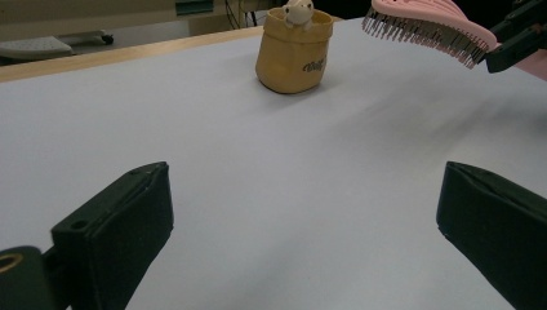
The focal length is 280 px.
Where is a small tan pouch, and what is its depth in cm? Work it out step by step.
Position in the image: (290, 61)
Endpoints: (261, 44), (325, 56)
Apparent size = √((325 - 261)² + (56 - 44)²) = 65 px
True size ≈ 7.4 cm
Distance from the camera = focal length × true size / apparent size = 280 × 7.4 / 65 = 31.9 cm
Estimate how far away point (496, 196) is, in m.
0.07
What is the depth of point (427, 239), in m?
0.19
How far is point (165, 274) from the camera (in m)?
0.15
